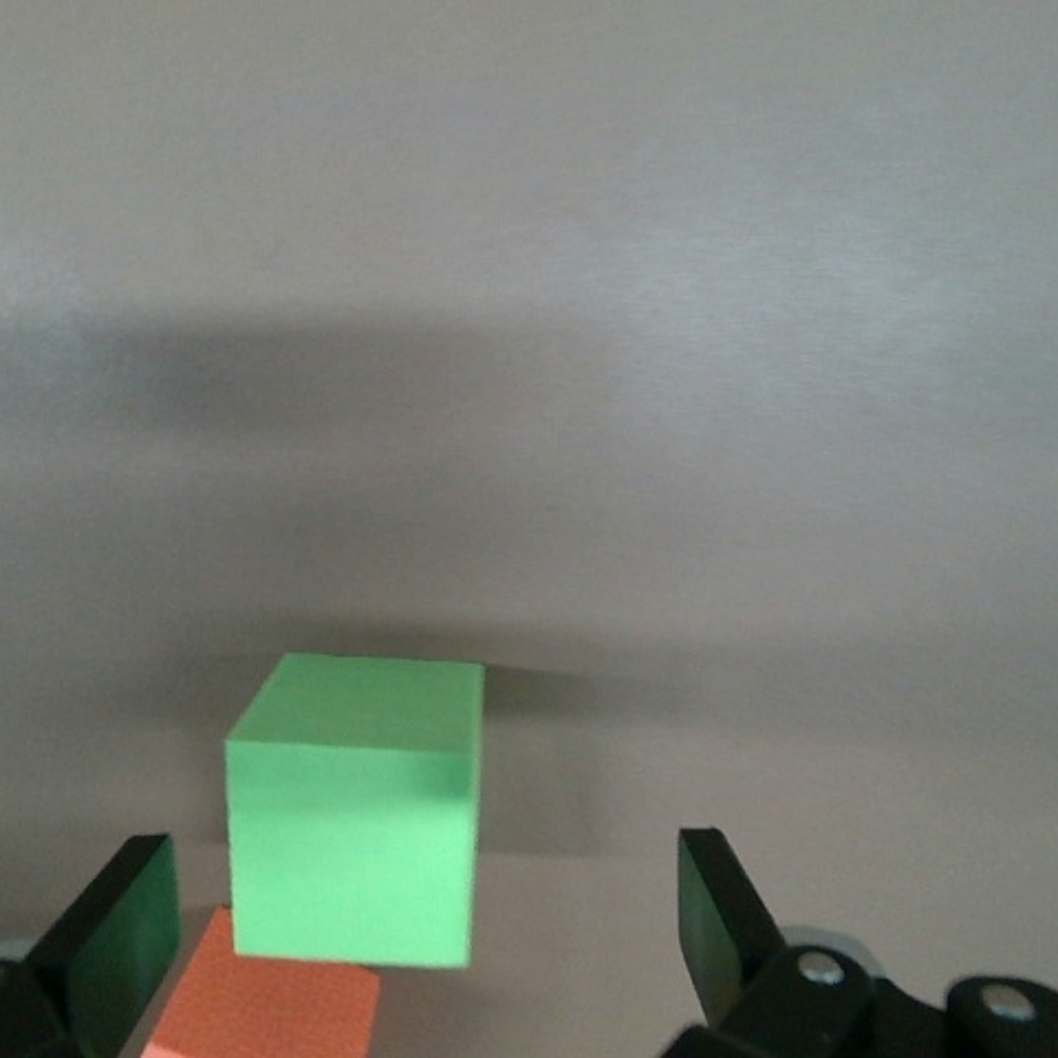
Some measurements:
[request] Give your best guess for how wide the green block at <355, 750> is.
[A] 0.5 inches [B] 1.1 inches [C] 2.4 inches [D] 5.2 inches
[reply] C
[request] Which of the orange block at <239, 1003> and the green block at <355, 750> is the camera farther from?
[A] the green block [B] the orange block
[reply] B
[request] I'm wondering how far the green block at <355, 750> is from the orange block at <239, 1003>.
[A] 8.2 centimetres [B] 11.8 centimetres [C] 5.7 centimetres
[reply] B
